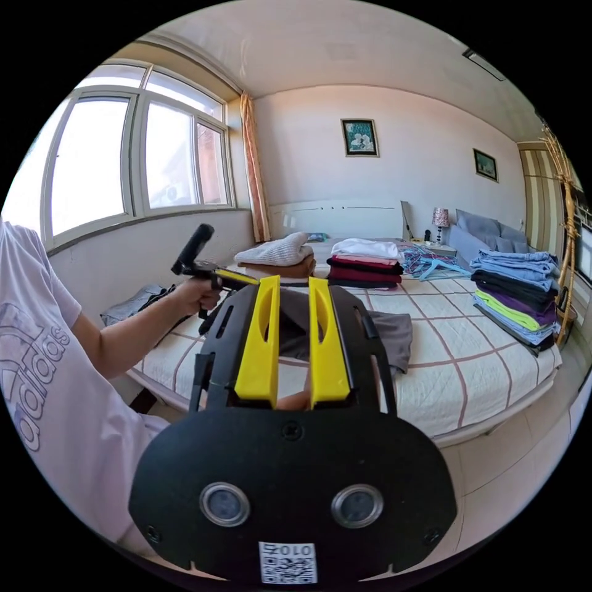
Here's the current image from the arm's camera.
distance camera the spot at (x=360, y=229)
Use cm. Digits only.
227.2

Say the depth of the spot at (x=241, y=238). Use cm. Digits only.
212.1

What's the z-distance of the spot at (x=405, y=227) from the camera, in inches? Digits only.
80.7

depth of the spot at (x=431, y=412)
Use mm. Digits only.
269

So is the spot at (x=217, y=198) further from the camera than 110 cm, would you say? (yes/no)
Yes.

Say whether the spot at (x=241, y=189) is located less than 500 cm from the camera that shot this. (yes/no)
Yes.

